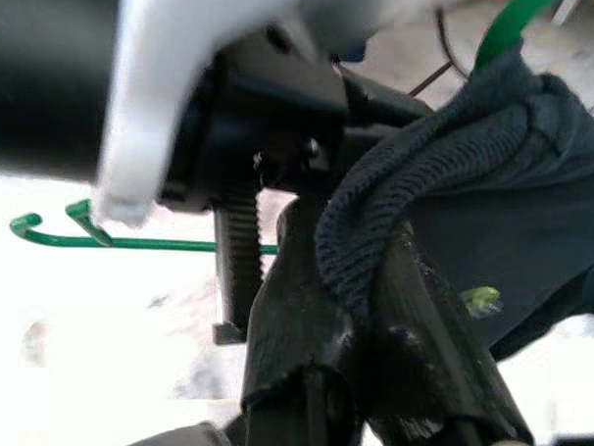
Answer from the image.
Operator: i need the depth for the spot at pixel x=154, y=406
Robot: about 765 mm
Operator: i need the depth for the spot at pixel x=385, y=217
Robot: about 64 mm
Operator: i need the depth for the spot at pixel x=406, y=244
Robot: about 64 mm
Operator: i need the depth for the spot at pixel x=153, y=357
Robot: about 797 mm
